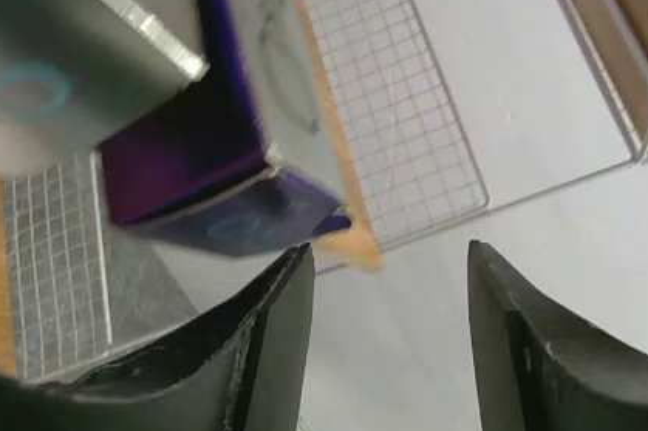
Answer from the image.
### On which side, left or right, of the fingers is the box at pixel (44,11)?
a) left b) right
a

